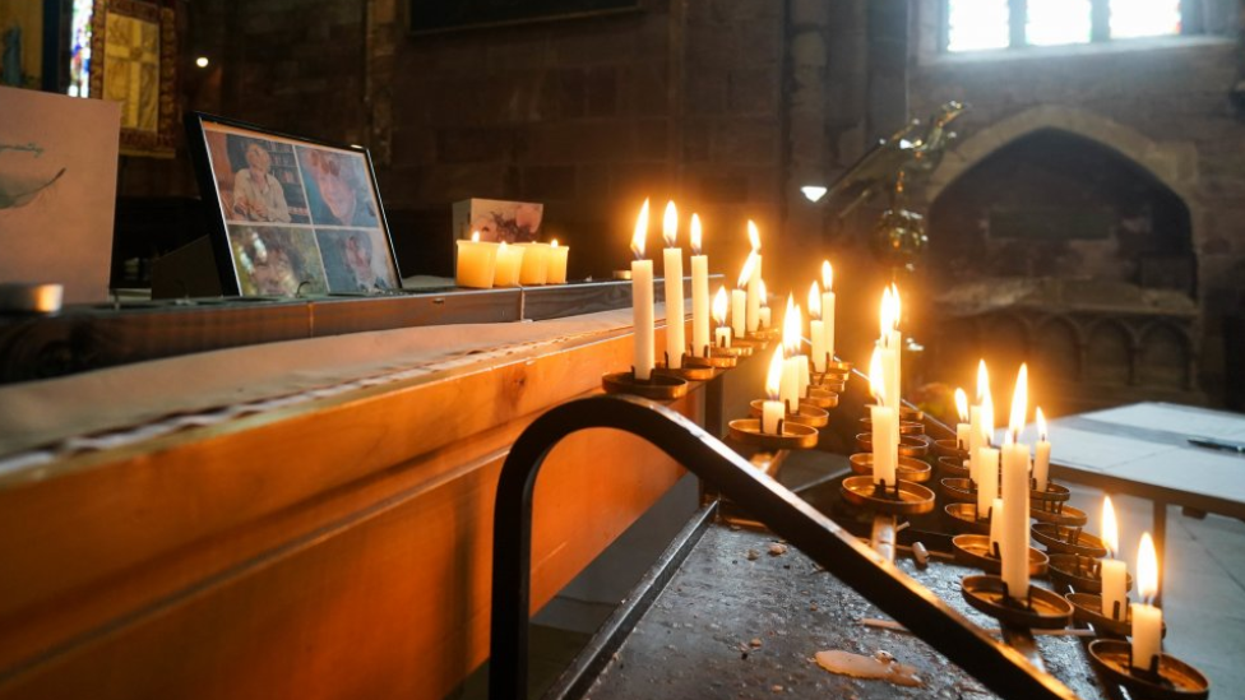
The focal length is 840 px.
The lit candle at column 1016, row 497 is how far from the camera? Use mm. Roughly is fine. ~602mm
Has pixel column 66, row 168 got more than 2000mm of space between it and the camera? Return a boolean. false
I need to know: is pixel column 906, row 599 nearer the camera than the black picture frame at column 290, row 212 is? Return a boolean. true
Does pixel column 387, row 505 lie farther from the camera than pixel column 100, row 182? Return a boolean. false
How far apart, point to point, are the lit candle at column 1016, row 497 and the black picture frame at column 290, row 212? Use mm. Roughly is fine. ~780mm
